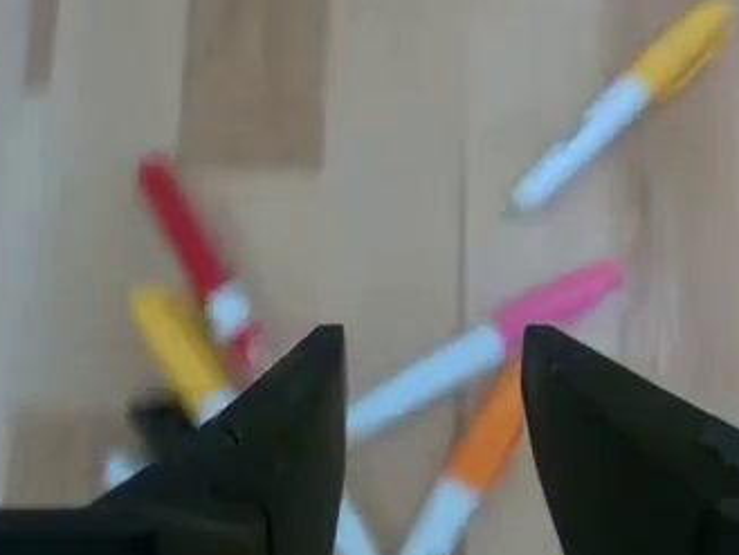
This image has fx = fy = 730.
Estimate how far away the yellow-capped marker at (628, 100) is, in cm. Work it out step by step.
Actual size ≈ 9.1 cm
Edges: (510, 206), (730, 11)
Apparent size = √((730 - 510)² + (206 - 11)²) = 294 px
Depth = focal length × actual size / apparent size = 730 × 9.1 / 294 = 22.6 cm
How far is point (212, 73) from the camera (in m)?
0.23
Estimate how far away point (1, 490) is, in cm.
21.2
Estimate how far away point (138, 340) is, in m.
0.22
